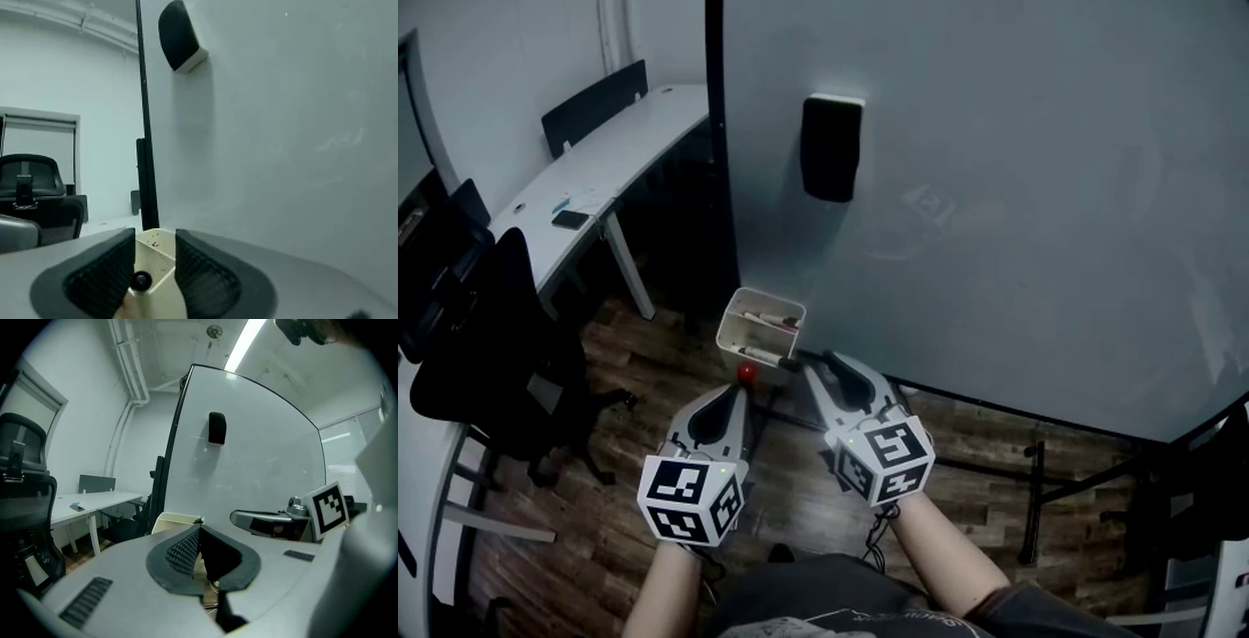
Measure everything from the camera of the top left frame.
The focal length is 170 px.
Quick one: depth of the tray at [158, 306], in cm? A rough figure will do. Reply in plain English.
The z-distance from the camera to the tray at [158, 306] is 14 centimeters.
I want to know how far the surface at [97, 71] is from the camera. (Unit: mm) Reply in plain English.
The distance from the camera to the surface at [97, 71] is 1581 millimeters.
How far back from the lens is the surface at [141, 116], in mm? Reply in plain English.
The estimated depth of the surface at [141, 116] from the camera is 2019 millimeters.
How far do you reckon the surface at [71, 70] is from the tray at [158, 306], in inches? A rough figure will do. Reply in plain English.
The direct distance between the surface at [71, 70] and the tray at [158, 306] works out to 81 inches.
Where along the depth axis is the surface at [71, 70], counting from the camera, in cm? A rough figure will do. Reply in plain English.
The surface at [71, 70] has a depth from the camera of 135 centimeters.
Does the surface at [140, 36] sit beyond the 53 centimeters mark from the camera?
no
